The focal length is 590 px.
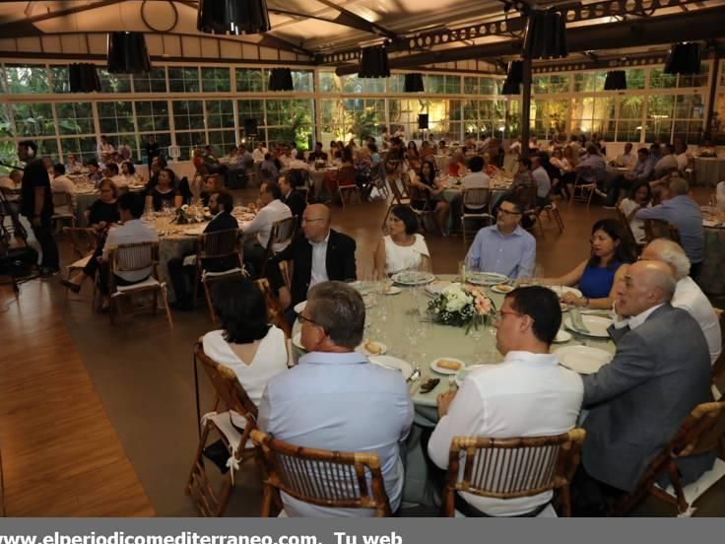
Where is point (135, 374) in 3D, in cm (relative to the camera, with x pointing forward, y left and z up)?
(451, 173, -78)

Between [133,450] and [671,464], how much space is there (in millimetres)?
2836

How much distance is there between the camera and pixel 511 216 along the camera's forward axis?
4102 mm

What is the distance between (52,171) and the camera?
447 inches

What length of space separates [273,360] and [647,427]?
1564 millimetres

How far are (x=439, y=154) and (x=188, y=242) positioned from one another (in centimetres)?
1240

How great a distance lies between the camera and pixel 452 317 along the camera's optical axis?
3.04 meters

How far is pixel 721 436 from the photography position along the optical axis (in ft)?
7.73

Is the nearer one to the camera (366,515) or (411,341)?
(366,515)

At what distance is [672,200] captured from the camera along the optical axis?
5.54m

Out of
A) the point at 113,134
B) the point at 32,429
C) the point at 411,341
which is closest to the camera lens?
the point at 411,341

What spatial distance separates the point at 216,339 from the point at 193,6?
1386 centimetres

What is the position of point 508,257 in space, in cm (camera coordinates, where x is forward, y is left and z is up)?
(422, -106, 10)

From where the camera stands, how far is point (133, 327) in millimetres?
5492

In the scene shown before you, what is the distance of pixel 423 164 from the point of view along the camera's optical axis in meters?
9.29

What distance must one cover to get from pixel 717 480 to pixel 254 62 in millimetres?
17456

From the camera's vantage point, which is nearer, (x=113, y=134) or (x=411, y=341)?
(x=411, y=341)

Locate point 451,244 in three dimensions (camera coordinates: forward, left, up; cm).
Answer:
(858, -131, 40)

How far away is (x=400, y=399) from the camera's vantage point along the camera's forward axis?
199cm

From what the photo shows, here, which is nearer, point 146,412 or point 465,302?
point 465,302

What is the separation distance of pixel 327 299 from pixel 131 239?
3.87 meters

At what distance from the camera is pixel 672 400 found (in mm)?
2253

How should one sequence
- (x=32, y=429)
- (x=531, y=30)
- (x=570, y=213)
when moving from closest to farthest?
(x=32, y=429) < (x=531, y=30) < (x=570, y=213)
